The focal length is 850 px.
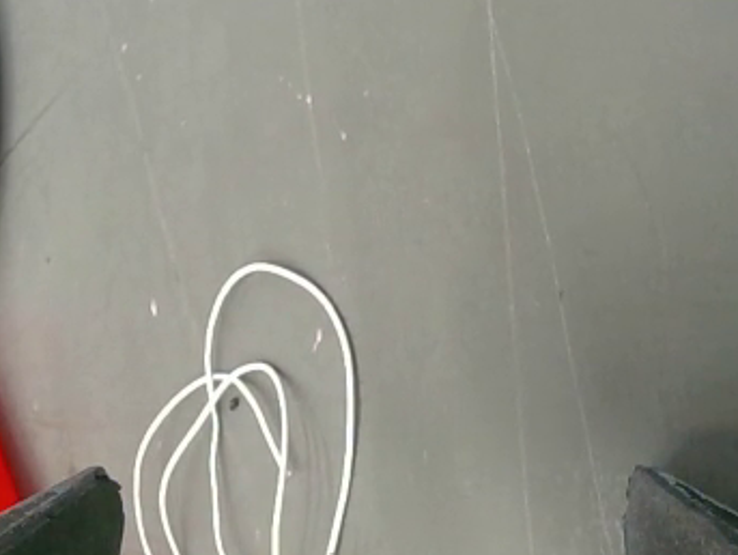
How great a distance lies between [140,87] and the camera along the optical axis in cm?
33.5

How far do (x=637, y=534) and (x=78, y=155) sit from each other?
1.076 feet

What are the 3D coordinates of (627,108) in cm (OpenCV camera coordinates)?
(4.7, -3.0, 15.5)

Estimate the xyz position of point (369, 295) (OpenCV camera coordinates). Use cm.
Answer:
(0.0, 0.5, 21.5)

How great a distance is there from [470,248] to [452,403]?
0.035 metres

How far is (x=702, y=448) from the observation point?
139 mm

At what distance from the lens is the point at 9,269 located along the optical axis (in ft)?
1.618

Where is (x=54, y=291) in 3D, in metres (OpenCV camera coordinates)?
(-0.155, 0.007, 0.423)

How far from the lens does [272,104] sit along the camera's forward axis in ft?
0.838

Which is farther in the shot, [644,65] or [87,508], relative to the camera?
[644,65]

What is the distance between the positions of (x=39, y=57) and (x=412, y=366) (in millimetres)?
328

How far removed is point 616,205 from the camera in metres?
0.156

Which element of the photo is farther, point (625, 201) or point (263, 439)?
point (263, 439)

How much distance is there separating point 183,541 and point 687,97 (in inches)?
9.26

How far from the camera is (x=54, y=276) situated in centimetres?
42.3

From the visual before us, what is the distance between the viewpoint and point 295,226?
24.4cm

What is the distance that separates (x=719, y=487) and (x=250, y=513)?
16.4 cm

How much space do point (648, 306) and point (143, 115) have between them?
9.38 inches

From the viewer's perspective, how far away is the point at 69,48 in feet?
1.324

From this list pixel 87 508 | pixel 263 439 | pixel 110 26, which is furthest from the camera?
pixel 110 26

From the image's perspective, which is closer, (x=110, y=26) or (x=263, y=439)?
(x=263, y=439)

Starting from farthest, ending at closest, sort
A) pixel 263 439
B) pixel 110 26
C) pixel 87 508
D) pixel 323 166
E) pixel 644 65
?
pixel 110 26
pixel 263 439
pixel 323 166
pixel 644 65
pixel 87 508

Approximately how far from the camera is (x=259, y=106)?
0.857 feet
